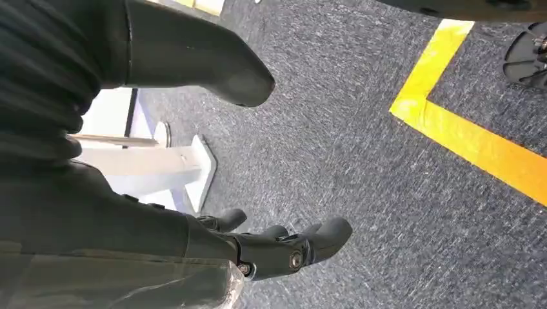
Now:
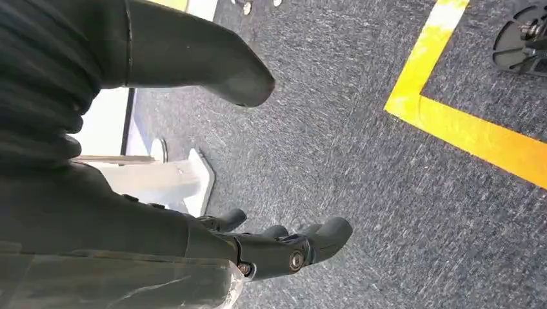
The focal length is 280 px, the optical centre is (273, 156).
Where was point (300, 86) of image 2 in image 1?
[306, 81]
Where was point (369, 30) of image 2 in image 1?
[380, 29]
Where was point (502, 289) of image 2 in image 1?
[490, 298]
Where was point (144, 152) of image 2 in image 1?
[147, 134]
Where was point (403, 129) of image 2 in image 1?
[406, 133]
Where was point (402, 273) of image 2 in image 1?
[394, 275]
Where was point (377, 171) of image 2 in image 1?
[378, 173]
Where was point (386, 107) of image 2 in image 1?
[391, 109]
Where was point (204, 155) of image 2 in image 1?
[207, 142]
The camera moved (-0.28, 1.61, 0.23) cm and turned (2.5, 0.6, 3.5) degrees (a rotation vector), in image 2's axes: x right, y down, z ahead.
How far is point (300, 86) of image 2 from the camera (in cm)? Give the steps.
Same point in image 1: (306, 81)
Lens distortion: small
Without the rotation = (306, 81) rotated by (-2.5, -0.6, -3.5) degrees = (298, 92)
Disparity in y = 92 - 86 = 6 px, too small to triangulate
Depth ≈ 78.4 cm
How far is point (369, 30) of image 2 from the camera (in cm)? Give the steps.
Same point in image 1: (380, 29)
Lens distortion: small
Without the rotation = (380, 29) rotated by (-2.5, -0.6, -3.5) degrees = (367, 38)
Disparity in y = 38 - 30 = 8 px, too small to triangulate
Depth ≈ 61.5 cm
